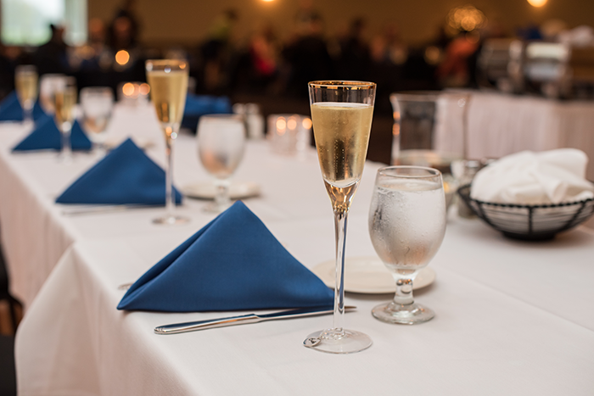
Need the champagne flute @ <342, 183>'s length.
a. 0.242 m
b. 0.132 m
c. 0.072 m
a. 0.242 m

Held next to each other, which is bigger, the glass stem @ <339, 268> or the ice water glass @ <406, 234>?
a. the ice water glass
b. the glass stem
a. the ice water glass

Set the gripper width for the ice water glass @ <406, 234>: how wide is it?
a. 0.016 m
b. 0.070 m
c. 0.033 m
b. 0.070 m

